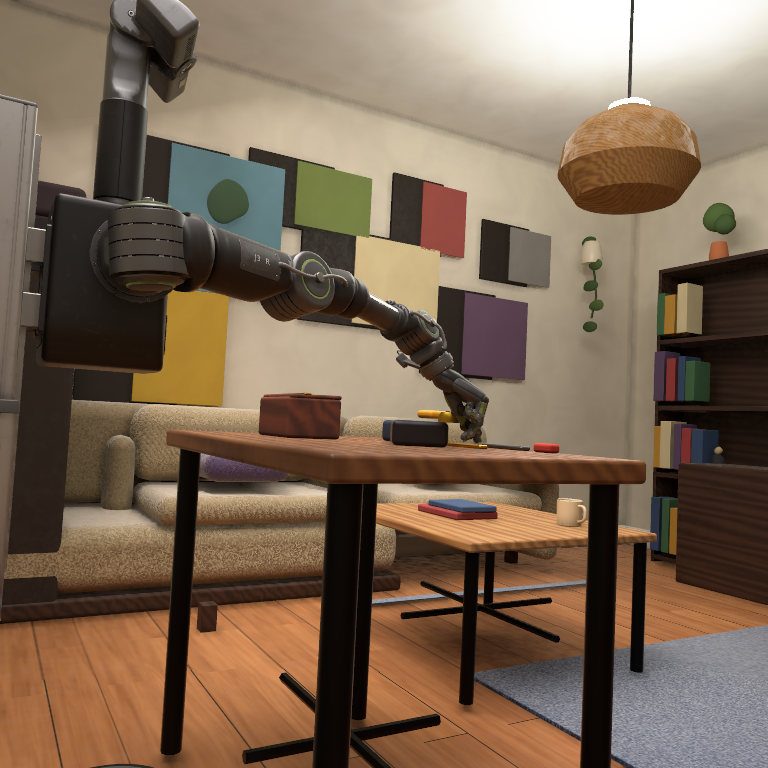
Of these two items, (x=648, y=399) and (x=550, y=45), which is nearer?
(x=550, y=45)

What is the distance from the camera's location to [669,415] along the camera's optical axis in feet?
15.513

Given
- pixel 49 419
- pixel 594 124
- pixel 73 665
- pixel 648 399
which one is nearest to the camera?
pixel 73 665

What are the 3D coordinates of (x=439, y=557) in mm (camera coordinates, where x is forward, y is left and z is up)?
(4391, -348, -1088)

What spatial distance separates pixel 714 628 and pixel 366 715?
1.854 m

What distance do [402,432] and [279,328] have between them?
9.306 ft

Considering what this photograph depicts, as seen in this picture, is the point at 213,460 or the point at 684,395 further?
the point at 684,395

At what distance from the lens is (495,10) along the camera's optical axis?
130.79 inches

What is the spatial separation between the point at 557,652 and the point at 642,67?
119.42 inches

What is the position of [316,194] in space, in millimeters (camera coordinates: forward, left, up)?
(4180, 403, 1131)

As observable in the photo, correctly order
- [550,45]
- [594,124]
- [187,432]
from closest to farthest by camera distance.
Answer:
[187,432] → [594,124] → [550,45]

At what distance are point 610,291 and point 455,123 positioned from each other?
6.017 feet

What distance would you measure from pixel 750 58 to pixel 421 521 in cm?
304.2

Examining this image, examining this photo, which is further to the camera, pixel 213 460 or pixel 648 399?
pixel 648 399

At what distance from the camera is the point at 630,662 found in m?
2.405

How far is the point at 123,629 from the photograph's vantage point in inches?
103.65

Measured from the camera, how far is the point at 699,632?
298.5 cm

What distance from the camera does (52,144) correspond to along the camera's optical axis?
3514 mm

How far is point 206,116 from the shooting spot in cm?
390.3

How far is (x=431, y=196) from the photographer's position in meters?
4.586

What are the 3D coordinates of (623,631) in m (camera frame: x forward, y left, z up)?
(2.942, -1.006, -1.039)

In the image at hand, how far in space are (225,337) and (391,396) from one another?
3.721 ft

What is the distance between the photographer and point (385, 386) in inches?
174.25
